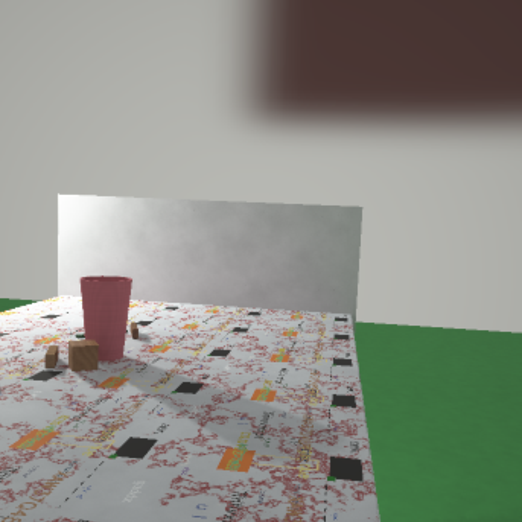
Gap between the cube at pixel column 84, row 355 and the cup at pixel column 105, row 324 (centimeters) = 1.0
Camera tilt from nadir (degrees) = 86
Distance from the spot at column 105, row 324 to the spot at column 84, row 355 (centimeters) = 5.7
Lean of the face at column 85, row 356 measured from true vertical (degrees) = 0
